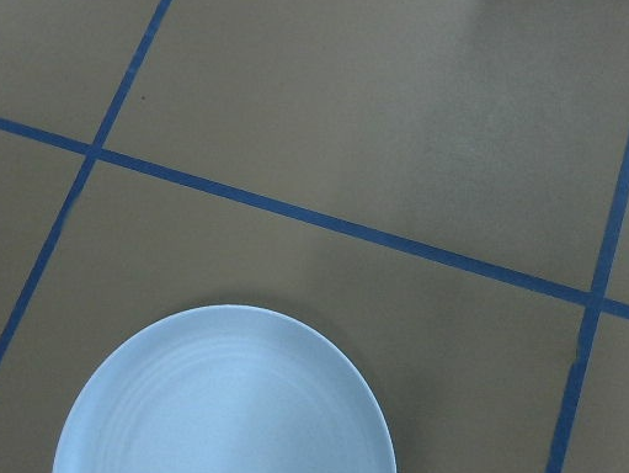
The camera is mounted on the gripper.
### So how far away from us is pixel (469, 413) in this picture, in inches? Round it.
That's 15 in.

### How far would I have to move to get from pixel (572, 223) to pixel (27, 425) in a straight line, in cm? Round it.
About 42 cm, straight-line.

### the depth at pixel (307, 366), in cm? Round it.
It's about 40 cm away.

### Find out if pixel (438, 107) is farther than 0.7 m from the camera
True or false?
false

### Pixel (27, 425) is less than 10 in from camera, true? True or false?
false

